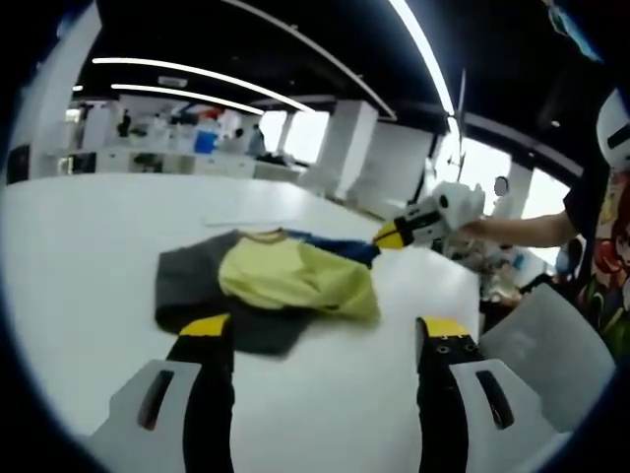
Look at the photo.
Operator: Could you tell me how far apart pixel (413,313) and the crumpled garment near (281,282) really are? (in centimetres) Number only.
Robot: 24.3
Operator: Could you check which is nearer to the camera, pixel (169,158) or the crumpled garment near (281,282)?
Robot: crumpled garment near (281,282)
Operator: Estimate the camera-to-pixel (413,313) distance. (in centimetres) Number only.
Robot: 33.4
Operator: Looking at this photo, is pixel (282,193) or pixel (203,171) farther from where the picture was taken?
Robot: pixel (203,171)
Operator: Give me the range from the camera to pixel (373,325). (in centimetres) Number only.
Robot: 28.2
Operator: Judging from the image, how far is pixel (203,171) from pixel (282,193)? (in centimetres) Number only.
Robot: 160.2
